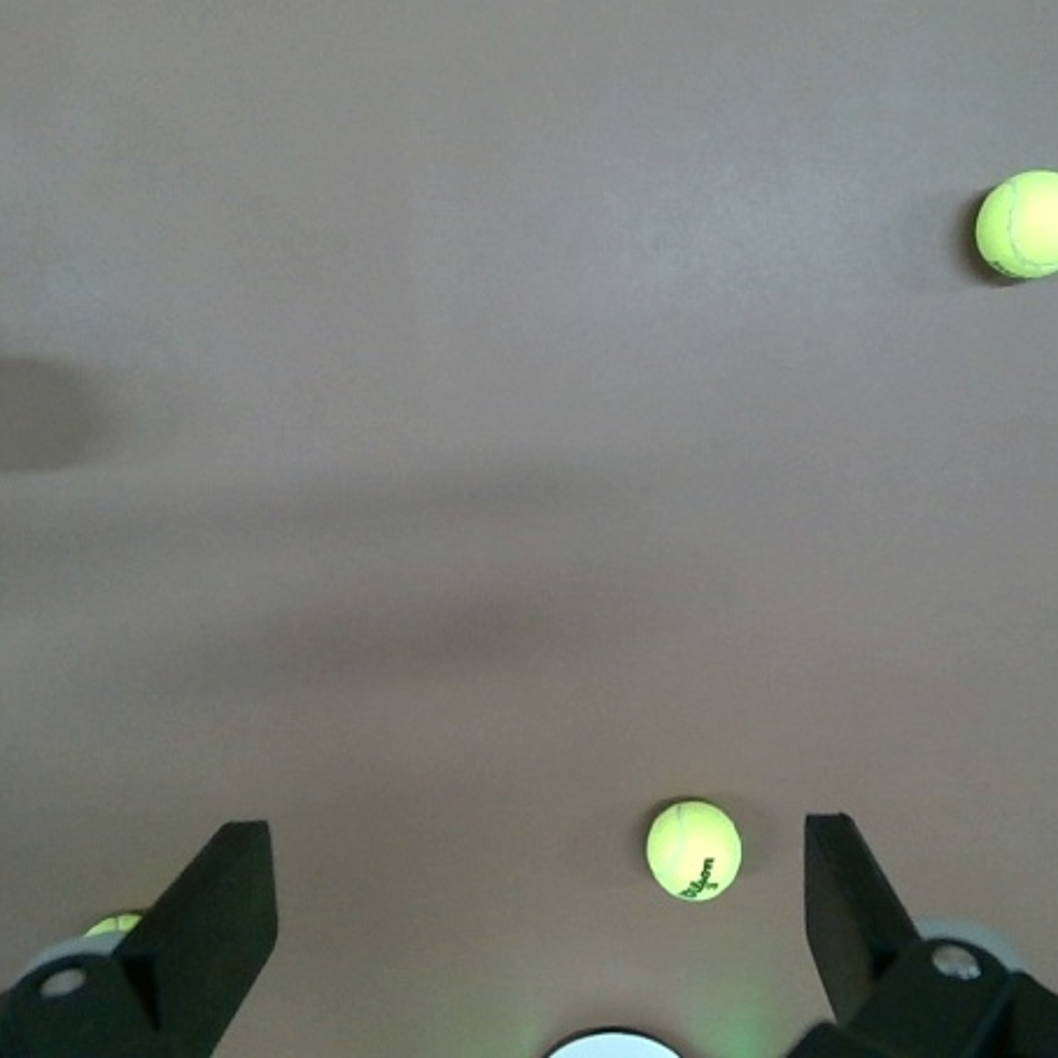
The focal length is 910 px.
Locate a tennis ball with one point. column 690, row 849
